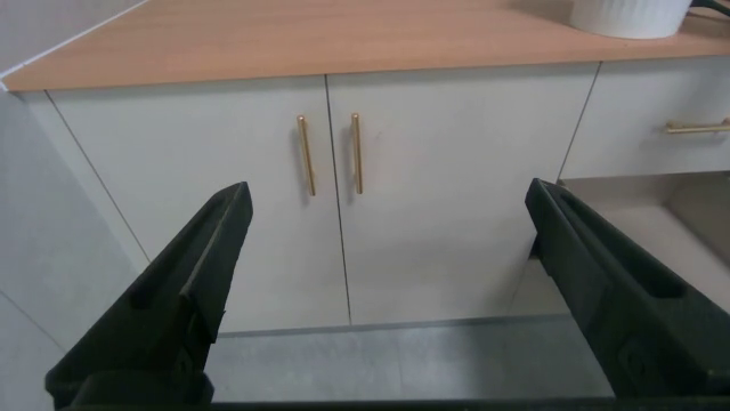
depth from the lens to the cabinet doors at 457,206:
28 inches
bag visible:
false
